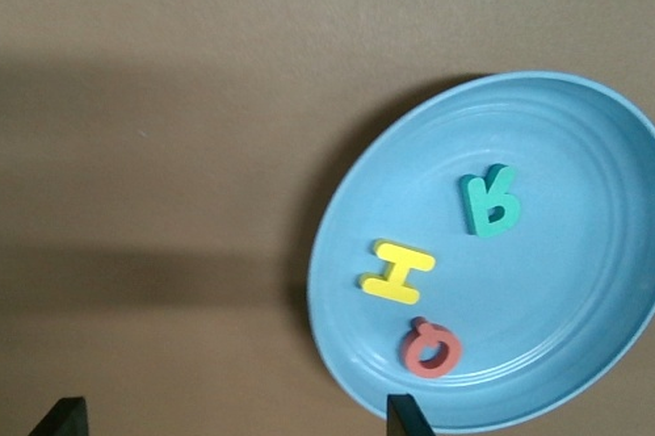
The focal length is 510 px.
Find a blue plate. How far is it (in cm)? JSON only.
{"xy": [545, 300], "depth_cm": 28.6}
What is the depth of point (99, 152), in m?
0.231
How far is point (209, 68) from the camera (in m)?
0.225
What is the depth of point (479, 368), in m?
0.293
